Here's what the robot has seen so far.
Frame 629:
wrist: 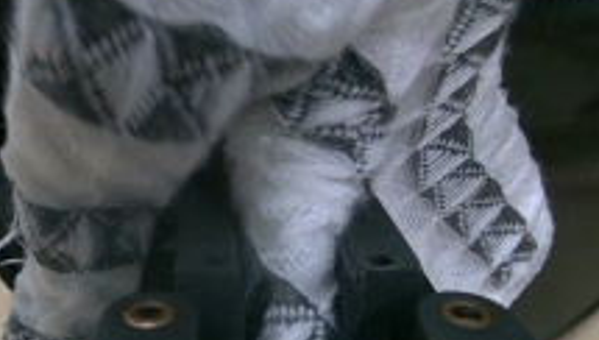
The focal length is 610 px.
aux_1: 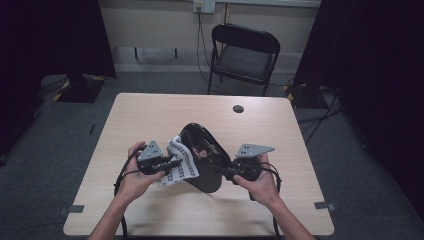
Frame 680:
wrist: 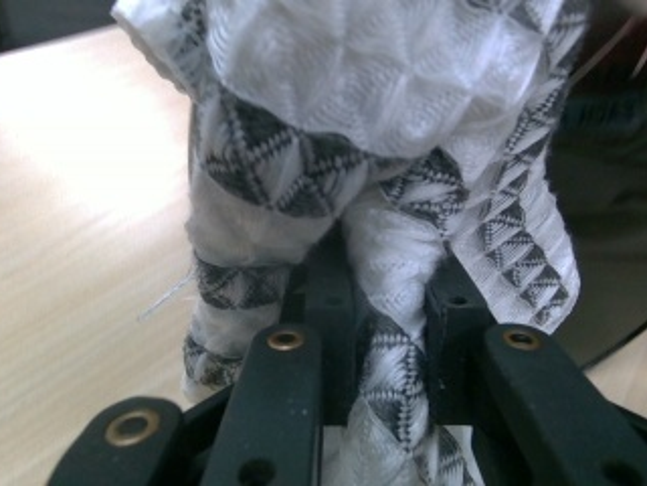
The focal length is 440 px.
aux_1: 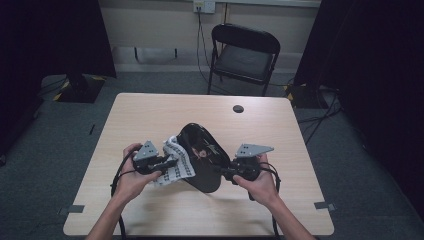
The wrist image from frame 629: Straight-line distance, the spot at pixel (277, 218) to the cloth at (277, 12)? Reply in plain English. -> Around 1.1 inches.
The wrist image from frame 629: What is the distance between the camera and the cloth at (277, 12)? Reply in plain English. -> It's 3.1 inches away.
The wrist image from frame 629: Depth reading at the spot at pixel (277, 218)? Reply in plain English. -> The camera is 3.4 inches from the spot at pixel (277, 218).
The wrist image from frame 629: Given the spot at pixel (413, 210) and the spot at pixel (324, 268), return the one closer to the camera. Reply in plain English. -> The spot at pixel (324, 268).
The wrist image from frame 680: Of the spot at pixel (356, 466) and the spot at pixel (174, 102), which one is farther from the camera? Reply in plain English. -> The spot at pixel (174, 102).
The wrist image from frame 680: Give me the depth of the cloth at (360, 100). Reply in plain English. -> I'd say 2.9 inches.
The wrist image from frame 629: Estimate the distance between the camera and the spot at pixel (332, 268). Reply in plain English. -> It's 3.4 inches away.
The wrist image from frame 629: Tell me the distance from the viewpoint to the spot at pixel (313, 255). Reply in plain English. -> Around 3.4 inches.
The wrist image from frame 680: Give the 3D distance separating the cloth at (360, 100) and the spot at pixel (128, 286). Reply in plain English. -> About 7.2 inches, straight-line.
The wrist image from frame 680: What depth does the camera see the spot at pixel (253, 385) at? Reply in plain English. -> 2.4 inches from the camera.
